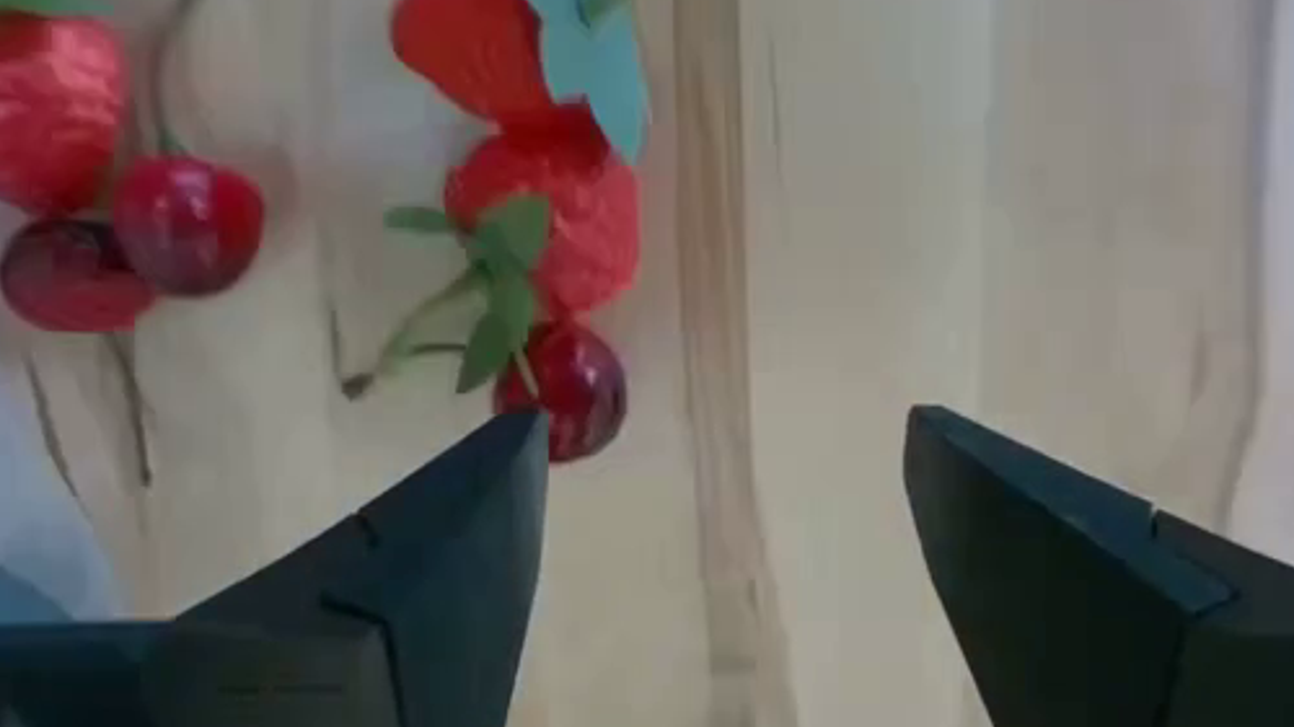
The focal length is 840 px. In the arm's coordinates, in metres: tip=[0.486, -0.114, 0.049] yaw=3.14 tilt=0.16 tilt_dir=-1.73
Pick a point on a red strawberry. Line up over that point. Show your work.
Red strawberry: at (461, 19)
Spot straight below the gripper: (720, 347)
Gap right in the image ≈ -0.041 m
Gap up in the image ≈ 0.056 m
Image right, in the arm's axes = (cos(yaw), sin(yaw)) = (cos(3.14), sin(3.14)) = (-1.000, 0.002)
Image up, in the arm's axes = (-sin(yaw), cos(yaw)) = (-0.002, -1.000)
Move = gap right × image right + gap up × image up = -0.041 × (-1.000, 0.002) + 0.056 × (-0.002, -1.000) = (0.041, -0.056) m
Target = tip + move = (0.486, -0.114) + (0.041, -0.056) = (0.527, -0.170) m
Length of the move = √(0.041² + (-0.056)²) = 0.069 m
Lined up before the move (within 0.02 m)? 0.069 ≥ 0.02, so no
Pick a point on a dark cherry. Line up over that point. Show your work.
Dark cherry: at (578, 368)
Spot straight below the gripper: (720, 347)
Gap right in the image ≈ -0.025 m
Gap up in the image ≈ 0.001 m
Image right, in the arm's axes = (cos(yaw), sin(yaw)) = (cos(3.14), sin(3.14)) = (-1.000, 0.002)
Image up, in the arm's axes = (-sin(yaw), cos(yaw)) = (-0.002, -1.000)
Move = gap right × image right + gap up × image up = -0.025 × (-1.000, 0.002) + 0.001 × (-0.002, -1.000) = (0.025, -0.001) m
Target = tip + move = (0.486, -0.114) + (0.025, -0.001) = (0.511, -0.115) m
Length of the move = √(0.025² + (-0.001)²) = 0.025 m
Lined up before the move (within 0.02 m)? 0.025 ≥ 0.02, so no
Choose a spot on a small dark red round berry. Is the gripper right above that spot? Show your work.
Small dark red round berry: at (187, 205)
Spot straight below the gripper: (720, 347)
Gap right in the image ≈ -0.083 m
Gap up in the image ≈ 0.029 m
Image right, in the arm's axes = (cos(yaw), sin(yaw)) = (cos(3.14), sin(3.14)) = (-1.000, 0.002)
Image up, in the arm's axes = (-sin(yaw), cos(yaw)) = (-0.002, -1.000)
Move = gap right × image right + gap up × image up = -0.083 × (-1.000, 0.002) + 0.029 × (-0.002, -1.000) = (0.083, -0.029) m
Target = tip + move = (0.486, -0.114) + (0.083, -0.029) = (0.569, -0.143) m
Length of the move = √(0.083² + (-0.029)²) = 0.088 m
Lined up (within 0.02 m)? 0.088 ≥ 0.02, so no
